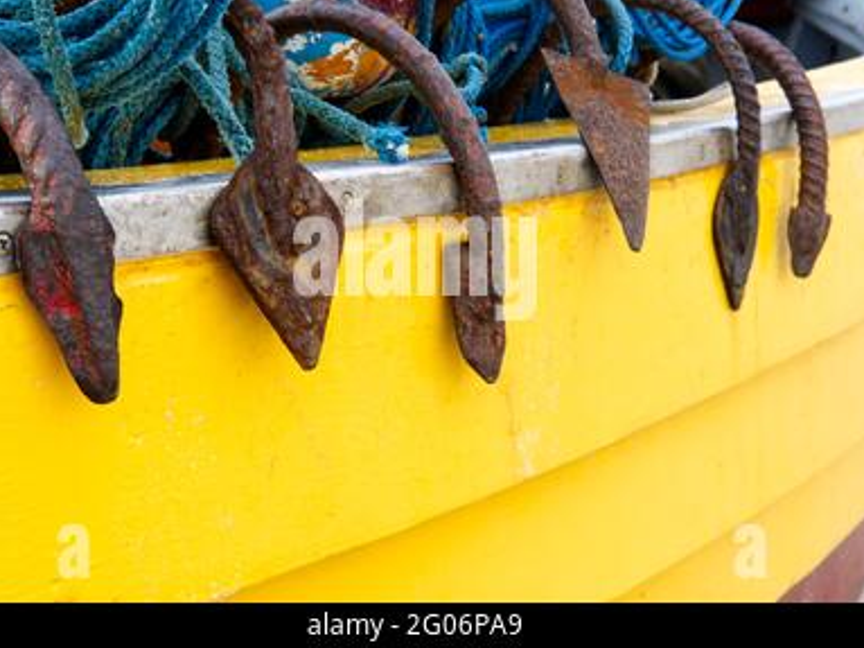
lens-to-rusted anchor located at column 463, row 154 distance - 1.3m.
